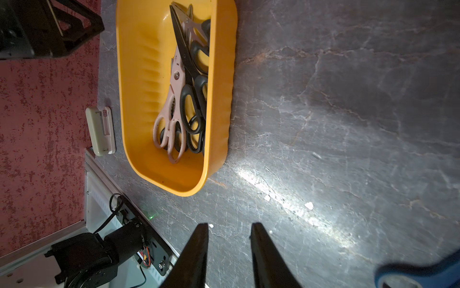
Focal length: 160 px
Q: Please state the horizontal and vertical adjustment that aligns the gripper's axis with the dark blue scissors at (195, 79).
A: left 4.4 centimetres and up 6.1 centimetres
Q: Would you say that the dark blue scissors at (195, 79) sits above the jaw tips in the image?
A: yep
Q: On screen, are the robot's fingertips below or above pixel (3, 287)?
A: above
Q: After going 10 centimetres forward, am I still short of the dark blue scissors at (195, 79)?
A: yep
